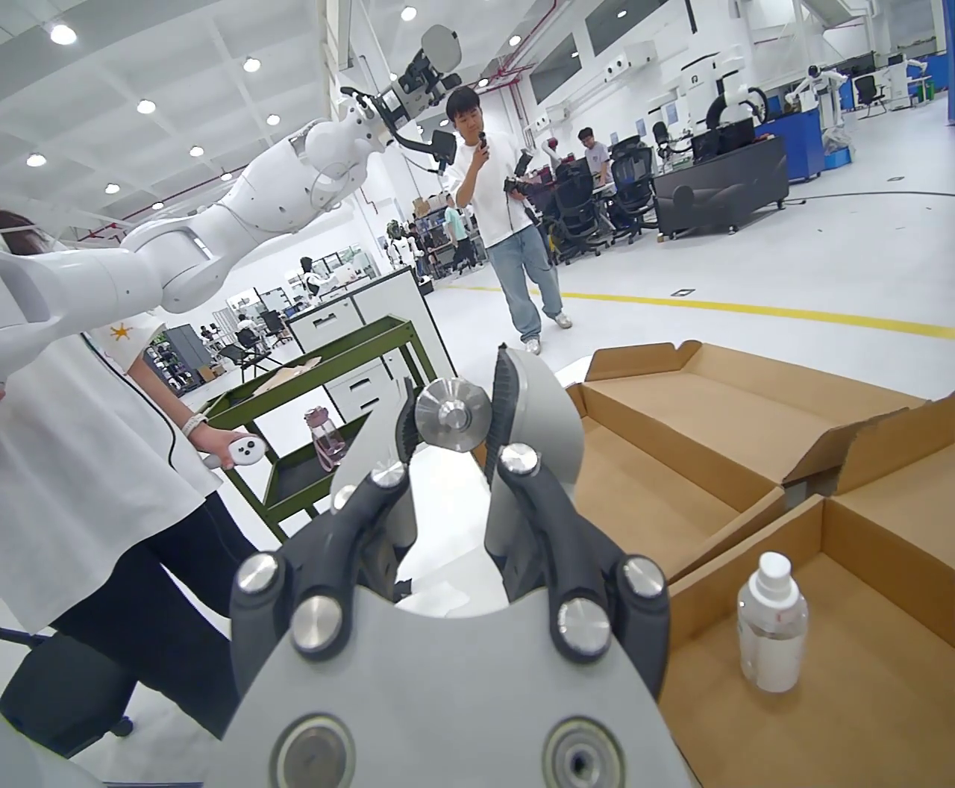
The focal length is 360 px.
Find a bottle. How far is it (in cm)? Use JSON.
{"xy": [772, 634], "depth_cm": 19.7}
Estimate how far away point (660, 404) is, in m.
0.466
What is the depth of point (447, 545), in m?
0.494
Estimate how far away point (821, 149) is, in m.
2.967
